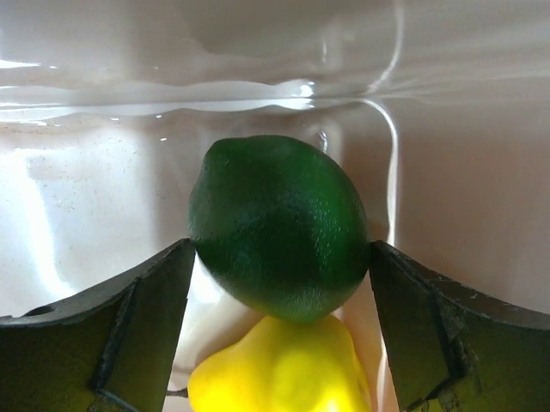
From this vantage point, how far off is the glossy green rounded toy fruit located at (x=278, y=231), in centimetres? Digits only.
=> 11.4
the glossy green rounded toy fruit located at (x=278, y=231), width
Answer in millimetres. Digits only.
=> 75
